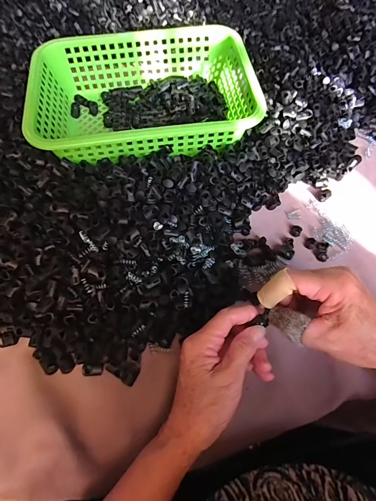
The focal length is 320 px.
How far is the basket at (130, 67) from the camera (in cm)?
44.8
